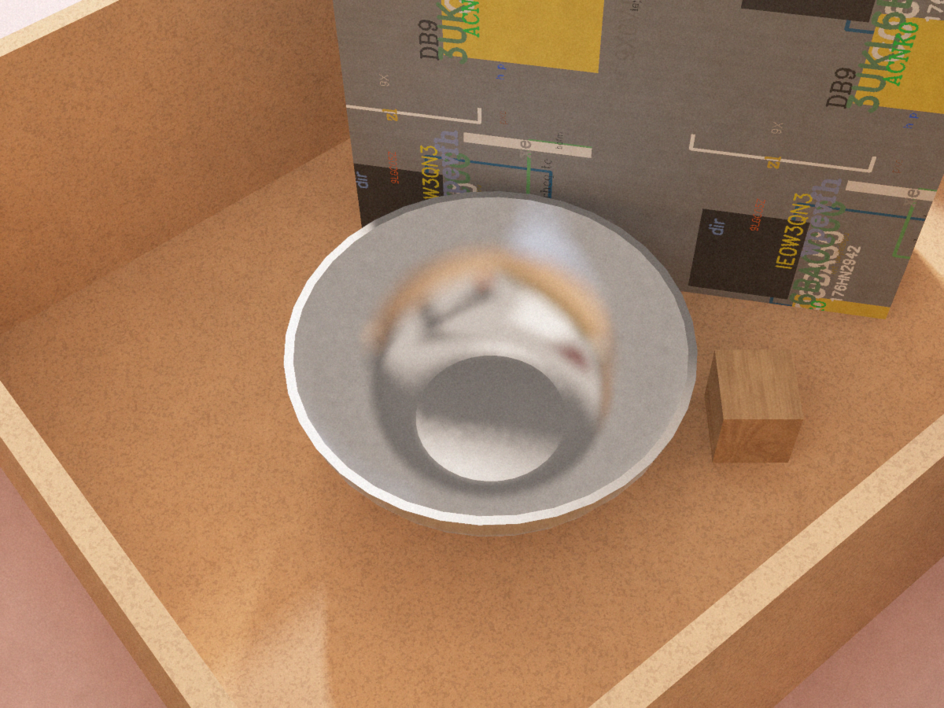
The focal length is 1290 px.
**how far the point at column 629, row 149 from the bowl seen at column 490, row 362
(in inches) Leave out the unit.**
3.7

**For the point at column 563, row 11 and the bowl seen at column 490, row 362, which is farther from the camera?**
bowl seen at column 490, row 362

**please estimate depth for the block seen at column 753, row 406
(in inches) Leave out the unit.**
17.4

